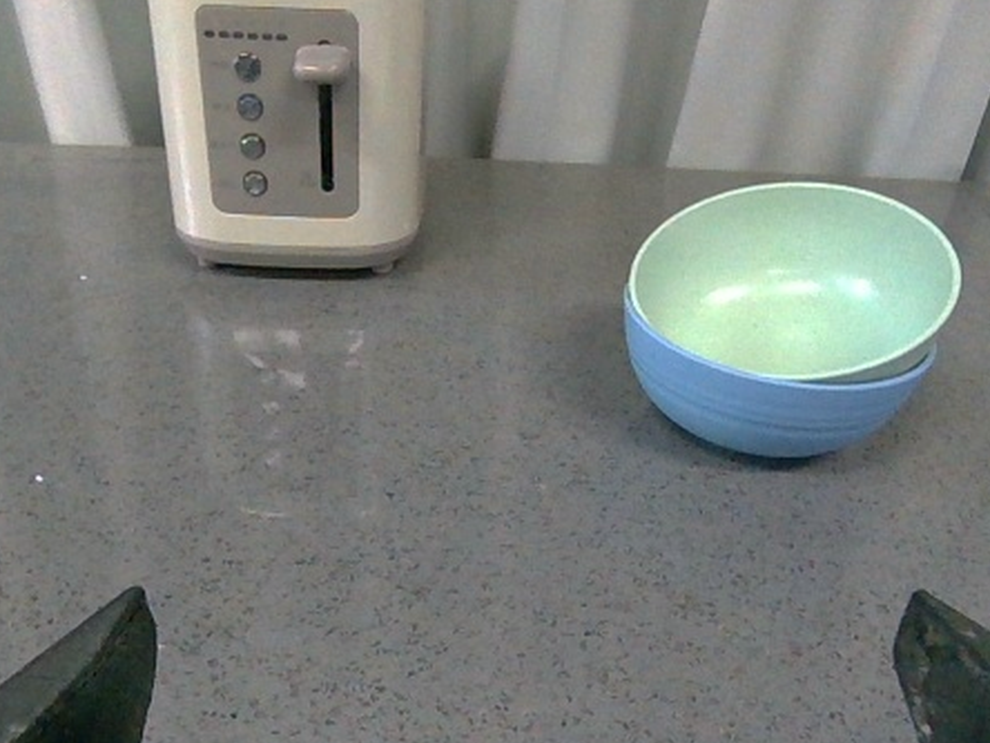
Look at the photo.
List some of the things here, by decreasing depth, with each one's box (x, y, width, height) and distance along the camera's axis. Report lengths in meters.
1. light green bowl: [629, 183, 332, 201]; 0.438 m
2. blue bowl: [624, 292, 312, 165]; 0.358 m

